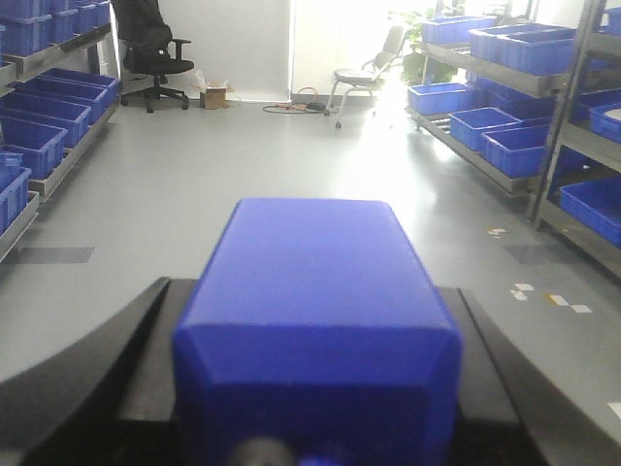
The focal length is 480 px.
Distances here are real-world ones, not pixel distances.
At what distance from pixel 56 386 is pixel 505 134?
2737 mm

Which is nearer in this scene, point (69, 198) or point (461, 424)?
point (461, 424)

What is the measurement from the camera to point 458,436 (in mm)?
71

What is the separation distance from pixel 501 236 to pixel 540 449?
2.434 m

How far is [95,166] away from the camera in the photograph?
2.916 meters

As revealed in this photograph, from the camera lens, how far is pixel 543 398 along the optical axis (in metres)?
0.074

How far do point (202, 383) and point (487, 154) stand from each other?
2723 millimetres

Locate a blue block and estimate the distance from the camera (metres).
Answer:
(315, 339), 0.071 metres

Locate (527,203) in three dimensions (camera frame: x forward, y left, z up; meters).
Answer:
(2.572, -1.216, 0.043)

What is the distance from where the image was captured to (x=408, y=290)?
0.268 ft

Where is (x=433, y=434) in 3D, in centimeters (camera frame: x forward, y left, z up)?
(6.9, -1.9, -3.2)

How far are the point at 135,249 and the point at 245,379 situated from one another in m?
2.164

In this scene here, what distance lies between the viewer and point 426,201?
8.837 feet

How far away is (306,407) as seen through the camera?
66 mm

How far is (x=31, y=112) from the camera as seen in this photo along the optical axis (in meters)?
2.619

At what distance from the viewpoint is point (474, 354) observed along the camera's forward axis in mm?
84

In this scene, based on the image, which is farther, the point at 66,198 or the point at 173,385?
the point at 66,198

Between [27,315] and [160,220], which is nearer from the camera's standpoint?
[27,315]
